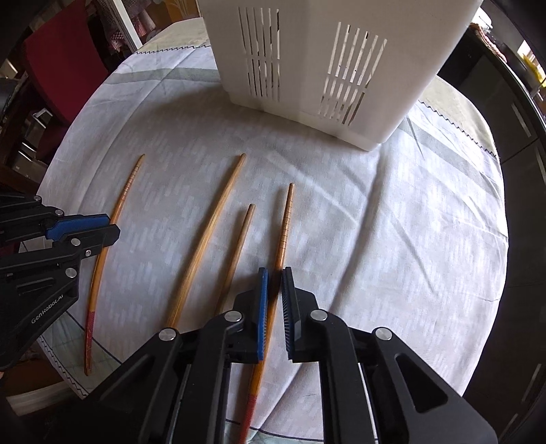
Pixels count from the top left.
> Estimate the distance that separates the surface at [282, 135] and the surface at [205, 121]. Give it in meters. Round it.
0.07 m
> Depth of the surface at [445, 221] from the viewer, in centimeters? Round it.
13 cm
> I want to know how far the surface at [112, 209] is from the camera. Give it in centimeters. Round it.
14 cm
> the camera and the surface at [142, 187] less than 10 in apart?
yes
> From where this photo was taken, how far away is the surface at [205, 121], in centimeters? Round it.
16 cm
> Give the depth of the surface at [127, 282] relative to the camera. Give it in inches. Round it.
5 in
